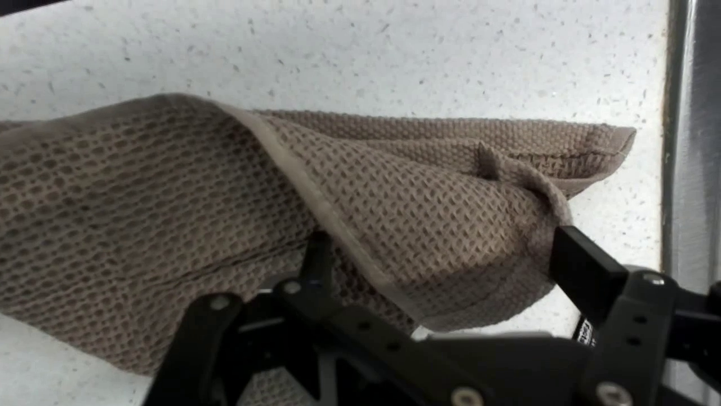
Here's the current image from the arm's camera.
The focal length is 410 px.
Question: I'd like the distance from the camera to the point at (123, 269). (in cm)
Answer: Maybe 16.4 cm.

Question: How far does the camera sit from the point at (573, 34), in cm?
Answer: Estimated at 18.7 cm.

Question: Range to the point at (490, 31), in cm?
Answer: The depth is 18.2 cm.

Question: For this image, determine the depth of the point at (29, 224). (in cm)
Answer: The point at (29, 224) sits about 15.1 cm away.

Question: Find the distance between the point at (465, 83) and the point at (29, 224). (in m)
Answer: Somewhere around 0.184 m.

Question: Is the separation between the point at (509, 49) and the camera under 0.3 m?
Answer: yes

